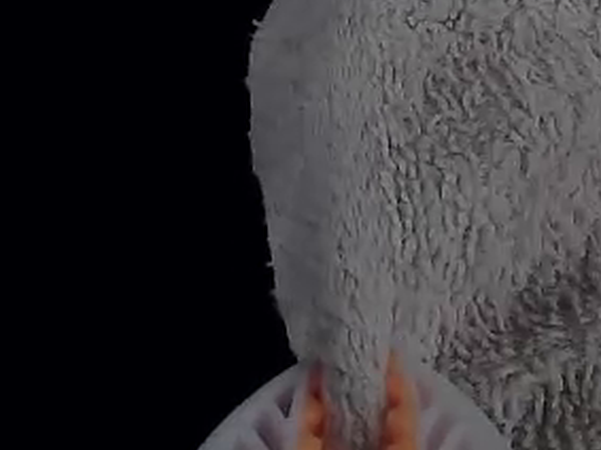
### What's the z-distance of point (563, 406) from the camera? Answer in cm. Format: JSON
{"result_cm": 14.9}

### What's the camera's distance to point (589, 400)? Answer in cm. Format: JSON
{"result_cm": 15.0}

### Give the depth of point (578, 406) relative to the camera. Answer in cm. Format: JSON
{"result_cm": 14.9}

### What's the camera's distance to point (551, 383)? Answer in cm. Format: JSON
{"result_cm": 14.9}

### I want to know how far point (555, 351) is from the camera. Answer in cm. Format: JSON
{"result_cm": 15.0}

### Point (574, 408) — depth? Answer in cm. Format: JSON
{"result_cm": 14.9}

